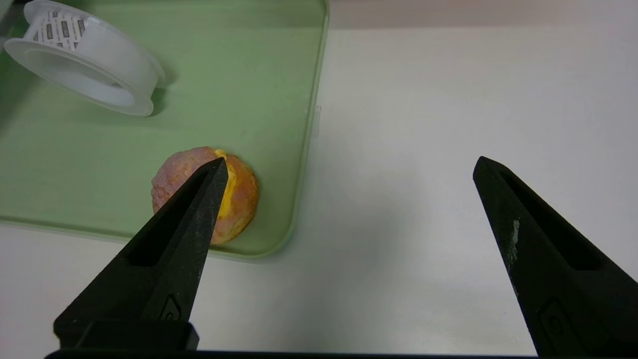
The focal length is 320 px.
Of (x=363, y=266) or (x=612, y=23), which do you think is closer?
(x=363, y=266)

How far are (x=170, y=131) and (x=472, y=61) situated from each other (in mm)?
283

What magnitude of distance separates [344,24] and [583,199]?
0.248 metres

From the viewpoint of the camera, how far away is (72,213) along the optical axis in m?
0.302

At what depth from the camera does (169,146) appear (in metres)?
0.304

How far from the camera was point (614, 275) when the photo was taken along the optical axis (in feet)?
0.219

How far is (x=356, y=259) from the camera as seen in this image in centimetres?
24.6

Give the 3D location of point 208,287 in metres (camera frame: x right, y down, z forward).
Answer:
(-0.092, 0.086, 0.260)

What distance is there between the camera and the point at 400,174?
259 mm

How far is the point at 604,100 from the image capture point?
24.8cm

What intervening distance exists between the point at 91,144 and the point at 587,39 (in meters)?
0.461

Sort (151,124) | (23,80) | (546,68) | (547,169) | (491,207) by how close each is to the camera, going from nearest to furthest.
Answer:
(491,207), (547,169), (546,68), (151,124), (23,80)

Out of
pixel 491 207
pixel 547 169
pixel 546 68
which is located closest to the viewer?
pixel 491 207

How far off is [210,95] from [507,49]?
10.65 inches

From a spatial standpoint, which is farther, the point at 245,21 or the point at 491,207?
the point at 245,21

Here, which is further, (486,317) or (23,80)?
(23,80)

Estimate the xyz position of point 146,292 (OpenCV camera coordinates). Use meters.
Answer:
(-0.035, 0.022, 0.064)

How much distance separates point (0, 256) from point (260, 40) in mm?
323

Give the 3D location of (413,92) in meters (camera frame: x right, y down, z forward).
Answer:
(0.079, -0.077, 0.278)

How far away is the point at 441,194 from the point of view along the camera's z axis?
9.78 inches

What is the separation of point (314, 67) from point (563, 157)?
0.216 meters

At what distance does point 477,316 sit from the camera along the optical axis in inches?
8.68

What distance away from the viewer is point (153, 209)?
0.237m
